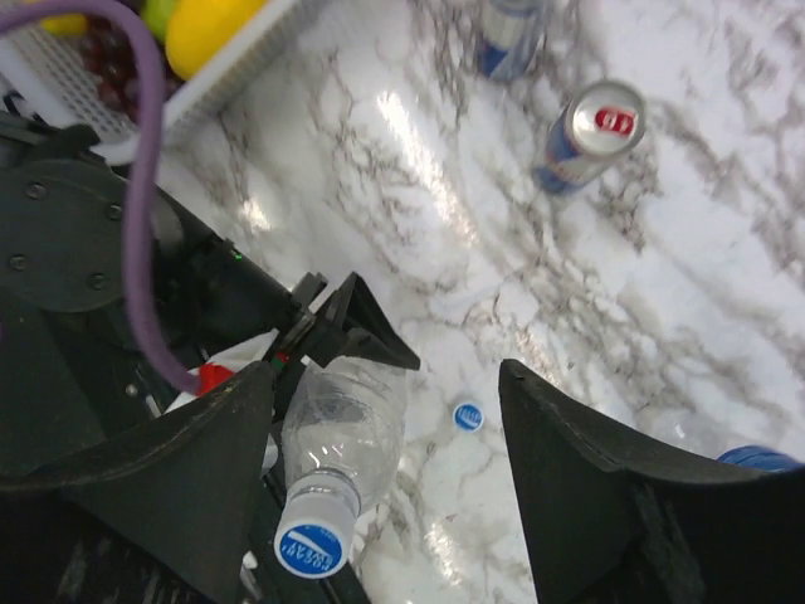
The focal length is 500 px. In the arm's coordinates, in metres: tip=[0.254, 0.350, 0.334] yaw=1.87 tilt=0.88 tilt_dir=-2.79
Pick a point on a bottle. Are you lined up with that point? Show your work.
Bottle: pixel (345, 420)
Going straight down, the gripper lands at: (421, 327)
Gap right in the picture ≈ -0.028 m
Gap up in the picture ≈ -0.034 m
Picture right, in the arm's axes = (cos(yaw), sin(yaw)) = (cos(1.87), sin(1.87)) = (-0.295, 0.956)
Picture up, in the arm's axes = (-sin(yaw), cos(yaw)) = (-0.956, -0.295)
Move = gap right · picture right + gap up · picture up = -0.028 · (-0.295, 0.956) + (-0.034) · (-0.956, -0.295) = (0.041, -0.017) m
Target = tip + move = (0.254, 0.350) + (0.041, -0.017) = (0.295, 0.333) m
Distance to move = √(0.041² + (-0.017)²) = 0.044 m
Lined up (within 0.02 m)? 0.044 ≥ 0.02, so no
